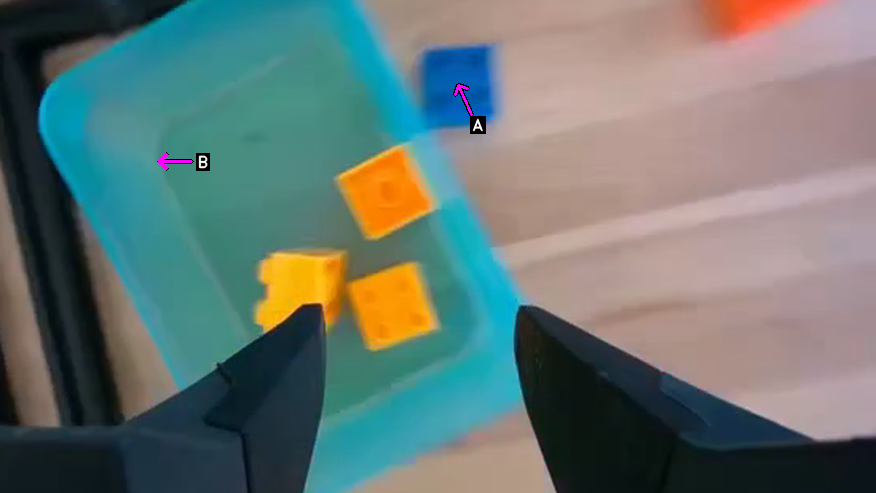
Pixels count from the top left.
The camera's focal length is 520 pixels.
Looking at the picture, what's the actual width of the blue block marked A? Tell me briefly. The blue block marked A is approximately 3.4 centimetres in width.
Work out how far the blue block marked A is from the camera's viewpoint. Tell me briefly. From the viewpoint of this photo, the blue block marked A is 22.4 centimetres away.
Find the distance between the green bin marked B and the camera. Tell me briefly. The green bin marked B has a depth from the camera of 25.1 centimetres.
